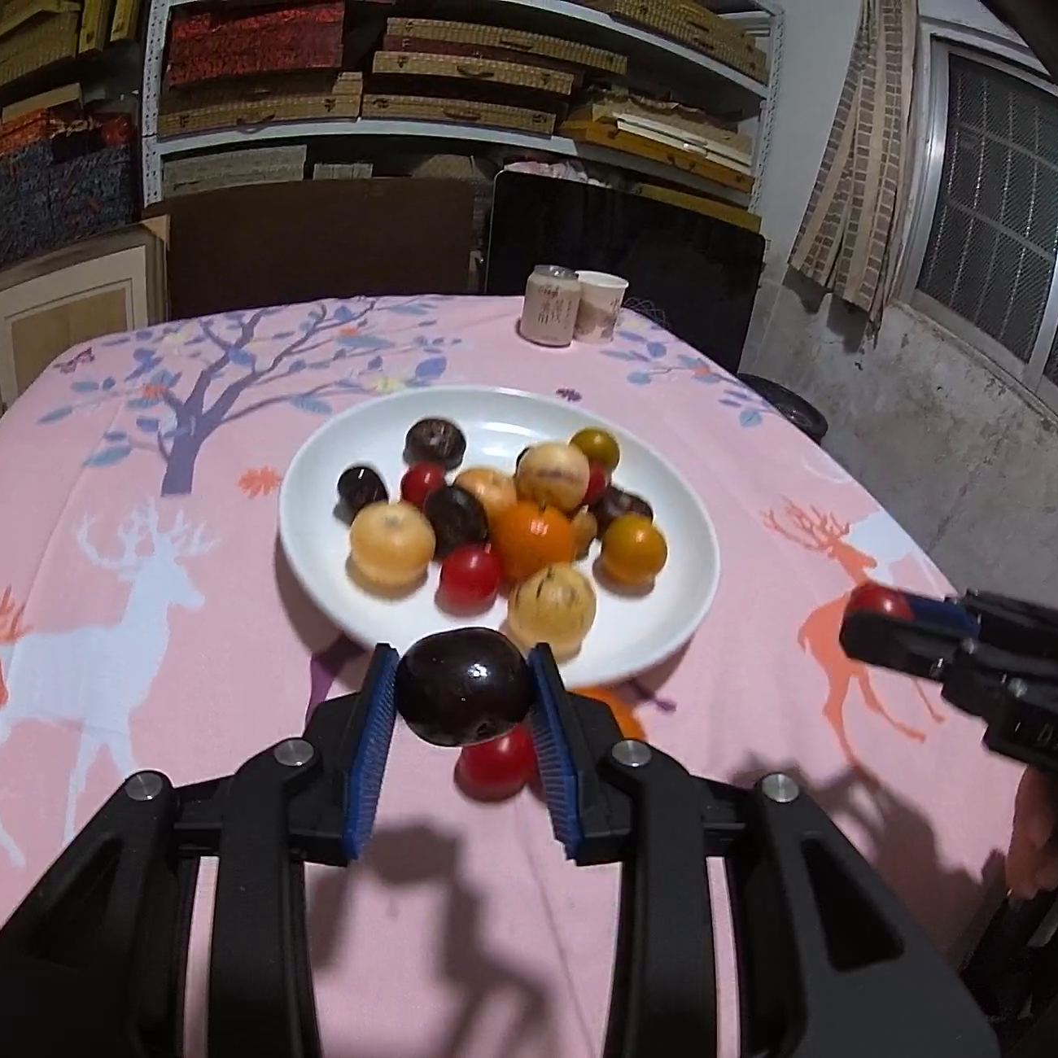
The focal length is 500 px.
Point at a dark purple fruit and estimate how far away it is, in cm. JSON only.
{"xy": [465, 684], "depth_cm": 10.6}
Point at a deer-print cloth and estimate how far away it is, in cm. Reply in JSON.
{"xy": [117, 509], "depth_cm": 28.2}
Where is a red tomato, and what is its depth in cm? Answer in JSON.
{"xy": [492, 769], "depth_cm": 17.7}
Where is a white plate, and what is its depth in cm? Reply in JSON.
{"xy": [637, 633], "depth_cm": 24.8}
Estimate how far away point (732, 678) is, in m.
0.242
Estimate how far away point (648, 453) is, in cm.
34.0
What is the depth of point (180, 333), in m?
0.514
